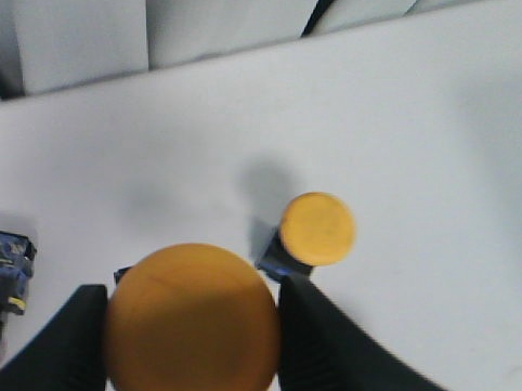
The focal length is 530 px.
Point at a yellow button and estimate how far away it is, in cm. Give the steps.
Location: (192, 337)
Edge pixels: (104, 339), (278, 339)
Size in the image = 278 - 104 = 174 px
Actual size: about 3.5 cm
Distance = focal length * actual size / size in the image = 530 * 3.5 / 174 = 10.7 cm
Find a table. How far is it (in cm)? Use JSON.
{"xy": [446, 135], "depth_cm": 38.6}
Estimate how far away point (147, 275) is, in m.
0.11
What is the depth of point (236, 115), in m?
0.38
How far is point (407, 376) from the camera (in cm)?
7.8
